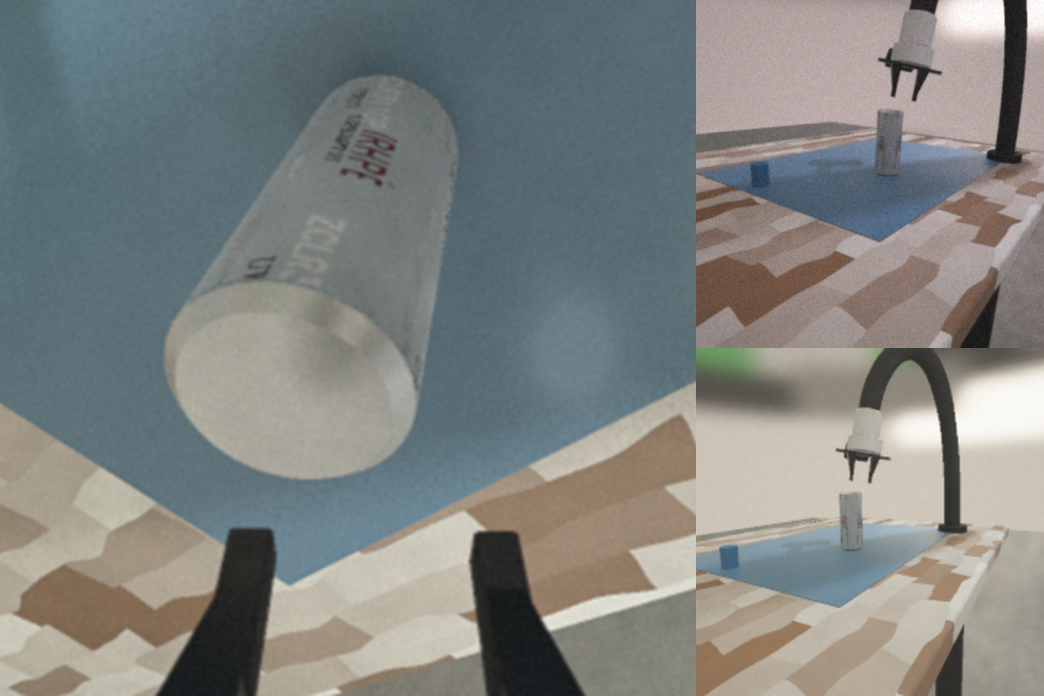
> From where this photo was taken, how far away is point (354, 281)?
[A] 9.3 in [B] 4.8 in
B
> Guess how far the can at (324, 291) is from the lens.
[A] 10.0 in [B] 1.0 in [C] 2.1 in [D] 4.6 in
D
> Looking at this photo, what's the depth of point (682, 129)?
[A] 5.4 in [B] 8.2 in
B
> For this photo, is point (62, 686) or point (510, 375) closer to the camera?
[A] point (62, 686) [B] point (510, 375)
B
